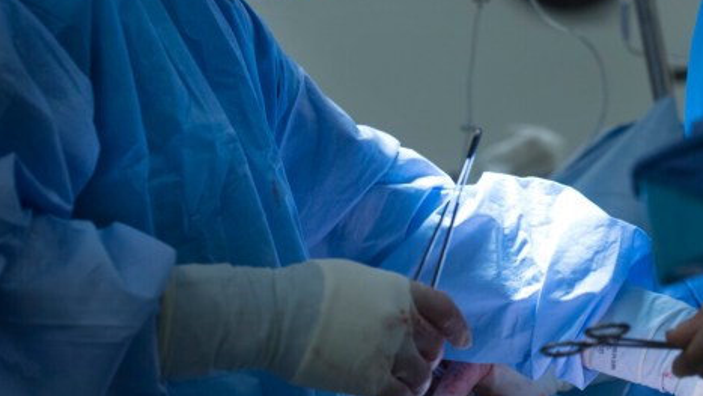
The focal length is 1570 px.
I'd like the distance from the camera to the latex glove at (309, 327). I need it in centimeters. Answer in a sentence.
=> The latex glove at (309, 327) has a depth from the camera of 92.4 cm.
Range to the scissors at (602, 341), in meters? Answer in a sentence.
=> Relative to the camera, the scissors at (602, 341) sits at a depth of 0.905 m.
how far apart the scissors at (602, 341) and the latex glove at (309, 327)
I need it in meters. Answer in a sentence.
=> Going straight from the scissors at (602, 341) to the latex glove at (309, 327) covers 0.173 m.
